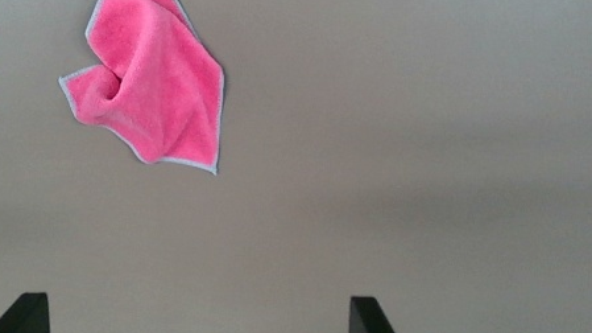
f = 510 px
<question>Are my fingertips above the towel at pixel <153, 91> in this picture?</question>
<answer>No.</answer>
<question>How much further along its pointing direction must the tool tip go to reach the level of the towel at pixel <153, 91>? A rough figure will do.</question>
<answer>Close to 39cm.</answer>
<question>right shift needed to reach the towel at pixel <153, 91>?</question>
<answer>no</answer>
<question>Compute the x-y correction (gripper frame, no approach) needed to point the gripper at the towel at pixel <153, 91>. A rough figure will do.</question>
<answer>Move 8cm left and 5cm up.</answer>
